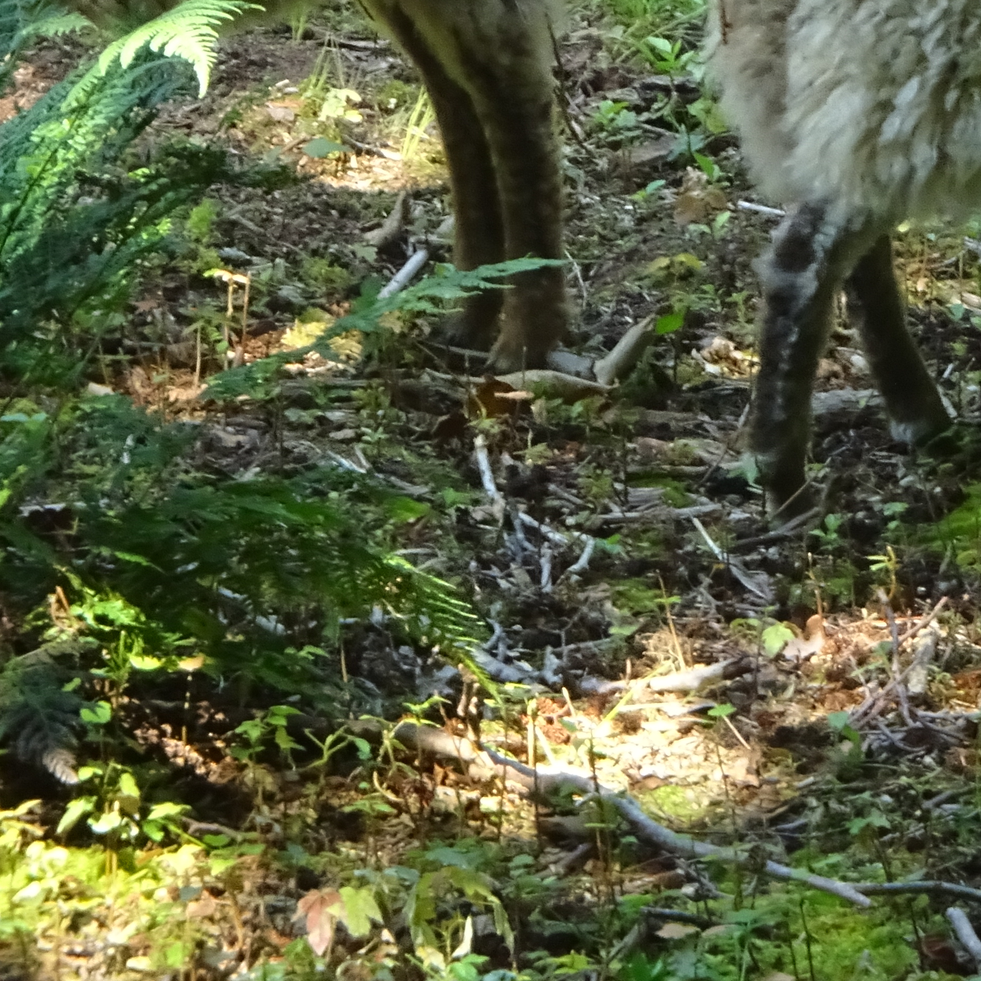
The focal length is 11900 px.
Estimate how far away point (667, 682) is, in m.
9.435
